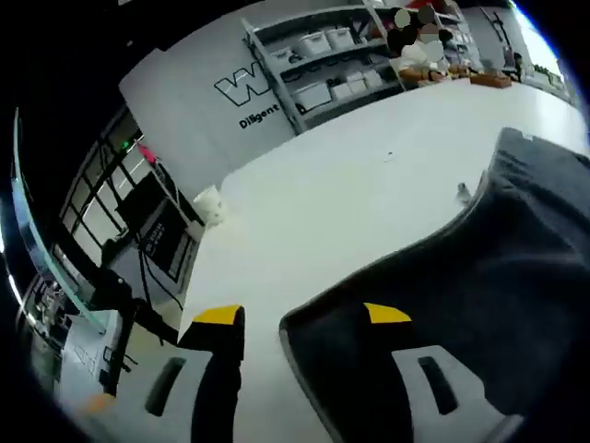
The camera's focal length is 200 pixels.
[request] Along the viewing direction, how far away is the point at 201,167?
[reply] Roughly 2.16 m
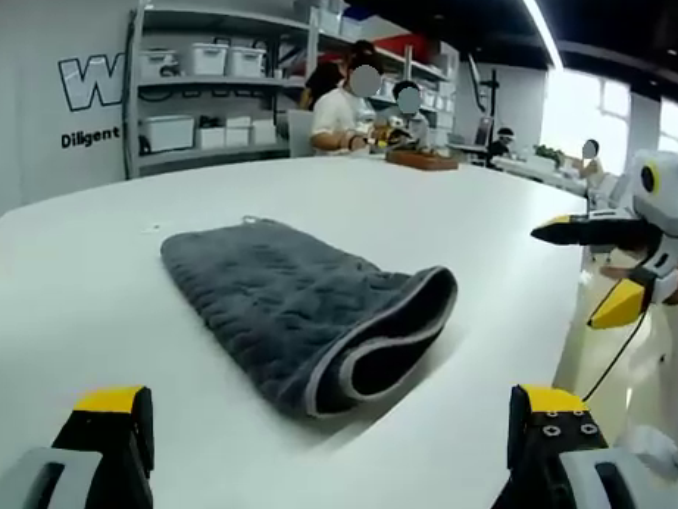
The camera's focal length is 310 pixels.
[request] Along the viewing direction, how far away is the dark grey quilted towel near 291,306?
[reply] Roughly 0.26 m
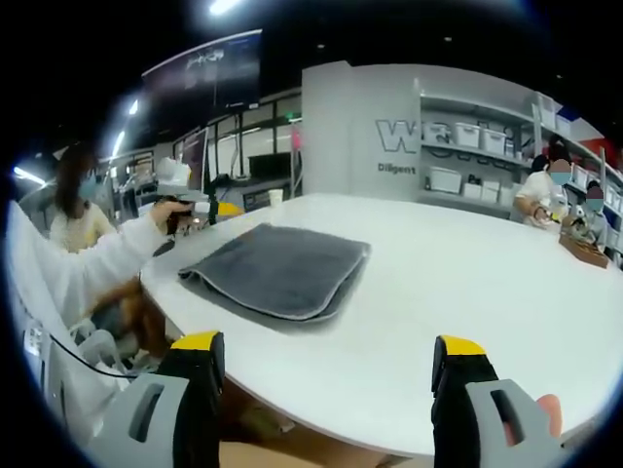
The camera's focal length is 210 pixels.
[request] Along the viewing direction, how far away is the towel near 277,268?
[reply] Roughly 0.40 m
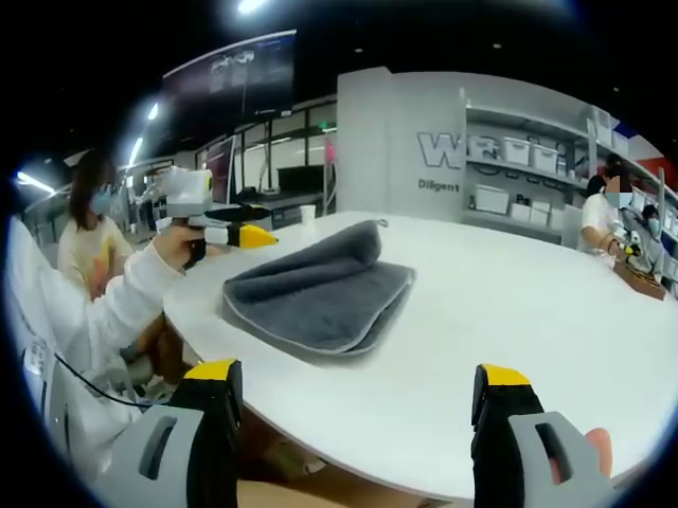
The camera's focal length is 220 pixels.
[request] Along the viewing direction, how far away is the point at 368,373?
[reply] Roughly 0.25 m
